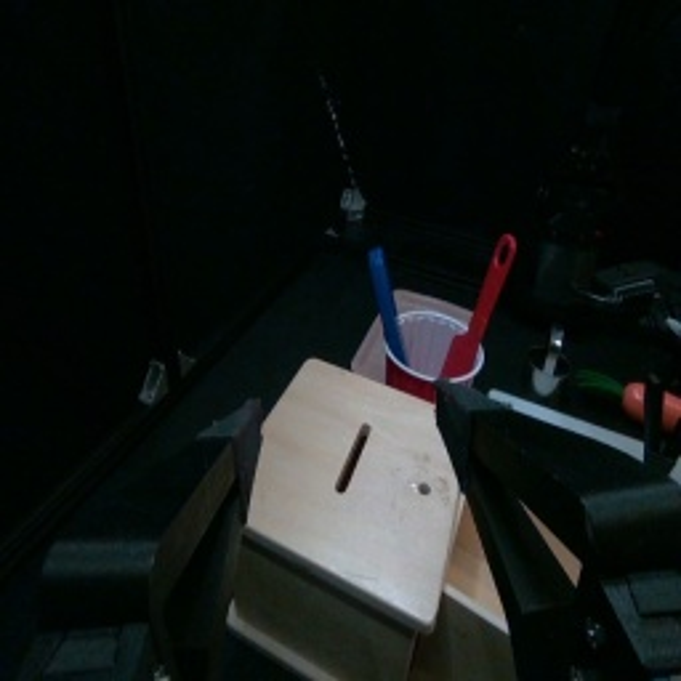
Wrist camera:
1. What is the depth value of the wooden box at x=333, y=533 in cm? No need to be exact. Just the number.
25
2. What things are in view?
Wooden box with a slot, cup holding utensils, toy carrot, gripper fingers
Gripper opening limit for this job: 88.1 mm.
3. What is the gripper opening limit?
88.1 mm
4. Distance between the wooden box at x=333, y=533 and point x=546, y=264 please
Give it in cm. No need to be exact. Just the number.
50
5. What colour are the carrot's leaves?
Green
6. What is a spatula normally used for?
Scraping, mixing or spreading food
